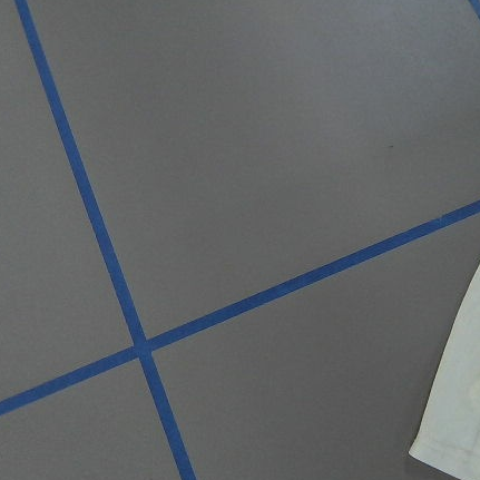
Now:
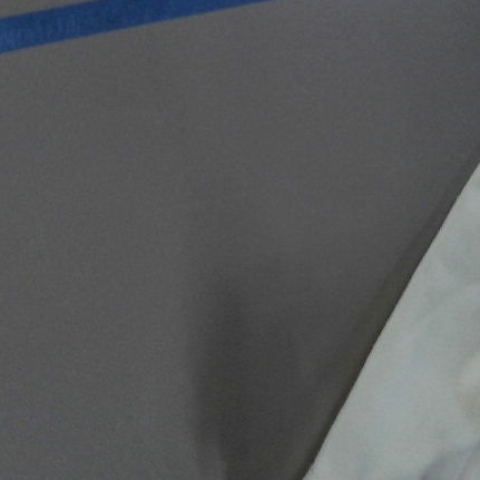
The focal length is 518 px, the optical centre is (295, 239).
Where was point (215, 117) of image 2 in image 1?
[359, 303]
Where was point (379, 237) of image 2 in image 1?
[427, 339]
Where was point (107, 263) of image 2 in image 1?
[331, 363]
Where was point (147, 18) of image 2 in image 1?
[330, 272]
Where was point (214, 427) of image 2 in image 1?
[379, 419]
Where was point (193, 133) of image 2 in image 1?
[352, 311]
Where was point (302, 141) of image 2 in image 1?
[392, 307]
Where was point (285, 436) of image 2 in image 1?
[406, 420]
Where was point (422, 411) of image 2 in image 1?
[457, 404]
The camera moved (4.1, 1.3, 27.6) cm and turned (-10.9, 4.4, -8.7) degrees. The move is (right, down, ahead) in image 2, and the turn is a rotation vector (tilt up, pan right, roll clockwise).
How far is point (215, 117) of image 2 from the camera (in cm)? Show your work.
Match in image 1: (359, 303)
Lens distortion: small
Corrected for the turn = (359, 303) rotated by (10.9, -4.4, 8.7) degrees = (316, 210)
Parallax in x = 316 - 215 = 101 px
Pixels from centre = 316 - 295 = 21 px
Depth = (focal length * move right - pixels from centre * move ahead) / parallax = (518 * 4.1 - 21 * 27.6) / 101 = (2123.8 - 579.6) / 101 = 1544.2 / 101 = 15.3 cm
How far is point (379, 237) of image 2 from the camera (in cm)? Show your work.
Match in image 1: (427, 339)
Lens distortion: small
Corrected for the turn = (427, 339) rotated by (10.9, -4.4, 8.7) degrees = (374, 254)
Parallax in y = 254 - 237 = 17 px
Pixels from centre = 254 - 239 = 15 px
Depth = (focal length * move down - pixels from centre * move ahead) / parallax = (518 * 1.3 - 15 * 27.6) / 17 = (673.4 - 414) / 17 = 259.4 / 17 = 15.3 cm
